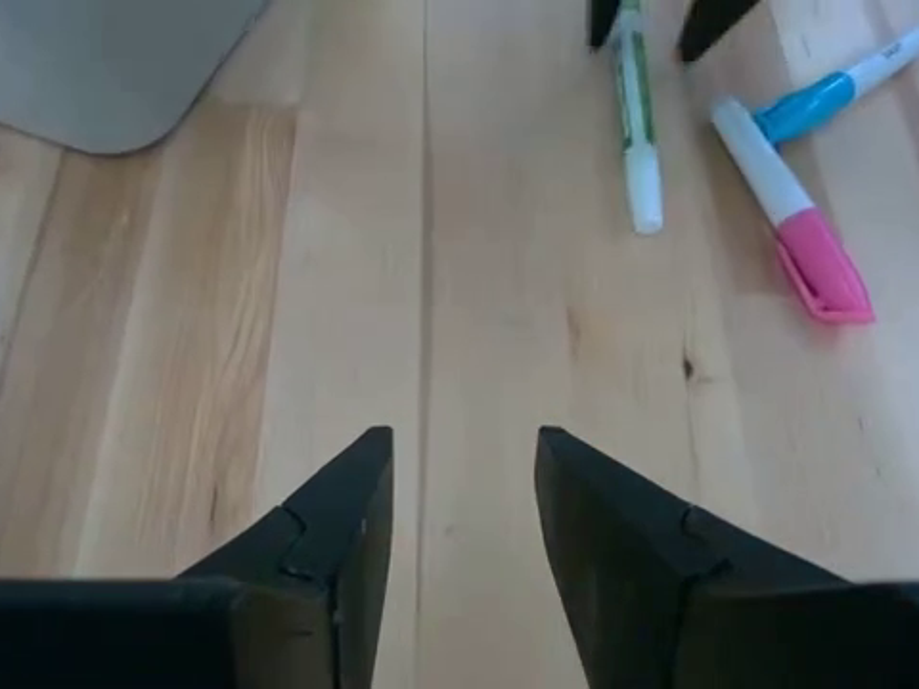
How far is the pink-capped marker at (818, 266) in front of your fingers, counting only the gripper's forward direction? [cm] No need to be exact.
8 cm

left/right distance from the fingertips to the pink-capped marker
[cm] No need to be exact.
11 cm right

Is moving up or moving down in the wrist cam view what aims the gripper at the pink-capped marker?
Up

